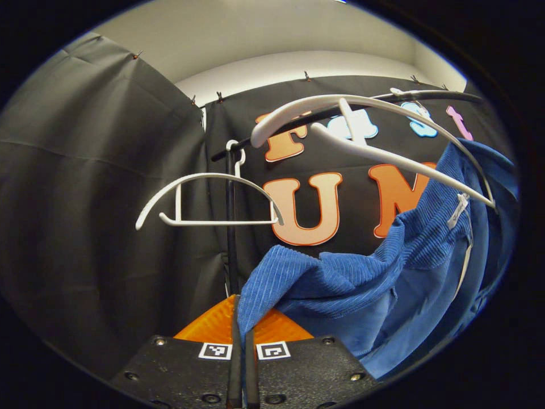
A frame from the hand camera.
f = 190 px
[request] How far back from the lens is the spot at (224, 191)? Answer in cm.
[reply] It's about 83.3 centimetres away.
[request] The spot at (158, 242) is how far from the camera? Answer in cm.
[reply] Depth: 48.1 centimetres.
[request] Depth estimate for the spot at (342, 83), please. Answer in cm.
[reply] Maybe 70.9 centimetres.
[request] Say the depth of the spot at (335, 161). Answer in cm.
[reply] About 68.7 centimetres from the camera.
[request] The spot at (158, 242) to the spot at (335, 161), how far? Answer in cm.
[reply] Best guess: 73.0 centimetres.
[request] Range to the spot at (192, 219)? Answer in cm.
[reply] Approximately 68.3 centimetres.
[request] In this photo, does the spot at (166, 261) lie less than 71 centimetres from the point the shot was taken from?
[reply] yes
